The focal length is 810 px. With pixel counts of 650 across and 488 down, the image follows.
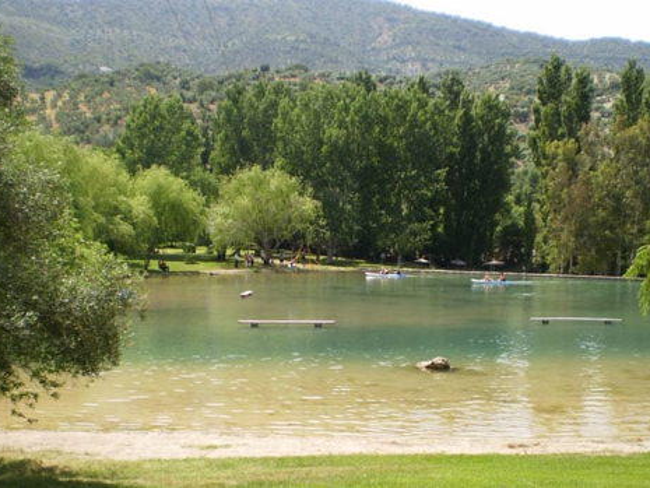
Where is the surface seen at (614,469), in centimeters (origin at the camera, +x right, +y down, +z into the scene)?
(493, 383, 1380)

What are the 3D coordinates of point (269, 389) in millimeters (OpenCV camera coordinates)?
(-1671, 4342, 24186)

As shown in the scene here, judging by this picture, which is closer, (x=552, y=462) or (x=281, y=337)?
(x=552, y=462)

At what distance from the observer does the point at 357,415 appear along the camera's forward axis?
20.8 meters

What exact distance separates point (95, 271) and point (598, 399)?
15634 mm

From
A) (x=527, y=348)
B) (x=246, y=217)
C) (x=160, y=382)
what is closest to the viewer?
(x=160, y=382)

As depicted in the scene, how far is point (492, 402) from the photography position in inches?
895

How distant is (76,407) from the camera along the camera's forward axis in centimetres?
2146

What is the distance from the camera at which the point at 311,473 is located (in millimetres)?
13172

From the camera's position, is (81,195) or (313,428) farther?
(81,195)

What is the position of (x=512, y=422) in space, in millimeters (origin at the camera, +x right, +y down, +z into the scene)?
(4683, 4474, 20254)

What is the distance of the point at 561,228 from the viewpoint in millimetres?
77020

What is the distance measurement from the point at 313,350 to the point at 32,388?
37.7 feet

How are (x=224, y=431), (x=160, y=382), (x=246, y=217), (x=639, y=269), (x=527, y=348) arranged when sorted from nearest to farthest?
(x=639, y=269) → (x=224, y=431) → (x=160, y=382) → (x=527, y=348) → (x=246, y=217)

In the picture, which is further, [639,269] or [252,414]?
[252,414]

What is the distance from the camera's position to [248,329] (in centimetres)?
3737

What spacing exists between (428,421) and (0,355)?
11191mm

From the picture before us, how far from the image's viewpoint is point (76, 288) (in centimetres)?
1326

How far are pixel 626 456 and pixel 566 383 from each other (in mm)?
10518

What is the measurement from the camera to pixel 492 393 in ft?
78.5

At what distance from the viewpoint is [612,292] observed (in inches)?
2392

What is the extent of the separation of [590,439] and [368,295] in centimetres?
3671

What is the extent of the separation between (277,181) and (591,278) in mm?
30965
